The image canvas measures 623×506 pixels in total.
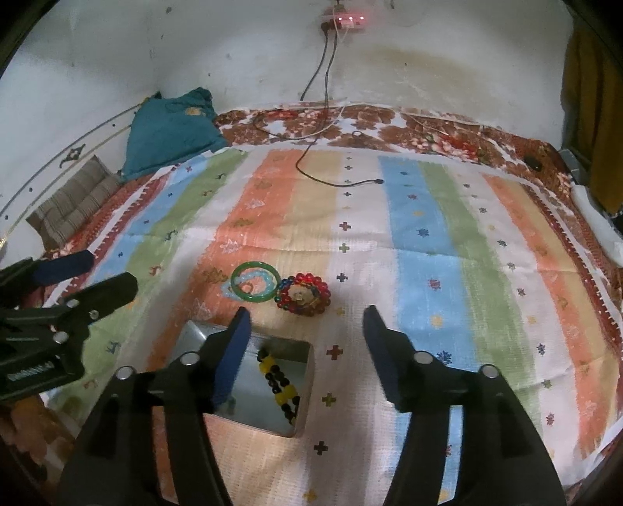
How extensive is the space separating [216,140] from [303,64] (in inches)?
18.92

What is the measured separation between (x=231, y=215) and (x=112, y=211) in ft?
1.435

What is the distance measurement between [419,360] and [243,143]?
0.826 m

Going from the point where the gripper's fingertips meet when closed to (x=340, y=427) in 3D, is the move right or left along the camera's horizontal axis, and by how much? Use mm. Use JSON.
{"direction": "right", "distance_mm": 29}

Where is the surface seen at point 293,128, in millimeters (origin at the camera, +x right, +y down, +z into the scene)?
(-62, -451, 772)

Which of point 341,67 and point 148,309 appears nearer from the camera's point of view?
point 148,309

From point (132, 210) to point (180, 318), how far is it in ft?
1.401

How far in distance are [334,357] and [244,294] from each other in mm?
152

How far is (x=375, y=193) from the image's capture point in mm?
487

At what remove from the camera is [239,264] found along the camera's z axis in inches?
14.52

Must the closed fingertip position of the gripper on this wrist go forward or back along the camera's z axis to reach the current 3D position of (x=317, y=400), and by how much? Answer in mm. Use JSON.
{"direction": "forward", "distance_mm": 95}

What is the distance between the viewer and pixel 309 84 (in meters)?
0.819

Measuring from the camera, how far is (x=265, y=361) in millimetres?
240

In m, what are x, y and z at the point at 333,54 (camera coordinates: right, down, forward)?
(0.092, -0.793, 0.698)

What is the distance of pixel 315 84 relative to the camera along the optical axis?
2.668 ft

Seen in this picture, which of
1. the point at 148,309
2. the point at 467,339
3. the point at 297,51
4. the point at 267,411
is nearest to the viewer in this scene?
the point at 267,411

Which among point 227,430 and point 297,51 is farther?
point 297,51

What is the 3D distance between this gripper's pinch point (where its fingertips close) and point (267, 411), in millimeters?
165

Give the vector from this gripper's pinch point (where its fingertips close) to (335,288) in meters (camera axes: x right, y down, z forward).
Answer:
(0.034, 0.010, 0.201)

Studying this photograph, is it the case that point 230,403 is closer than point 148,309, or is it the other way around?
point 230,403

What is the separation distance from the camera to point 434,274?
329 millimetres

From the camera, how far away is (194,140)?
2.310 ft

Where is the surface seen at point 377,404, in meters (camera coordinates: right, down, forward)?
(0.071, 0.160, 0.213)

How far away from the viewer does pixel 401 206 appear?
453 mm

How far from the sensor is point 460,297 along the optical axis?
30.0 cm

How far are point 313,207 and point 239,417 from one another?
37.9 centimetres

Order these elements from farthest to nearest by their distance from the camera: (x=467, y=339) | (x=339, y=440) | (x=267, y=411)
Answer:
(x=467, y=339) > (x=267, y=411) > (x=339, y=440)
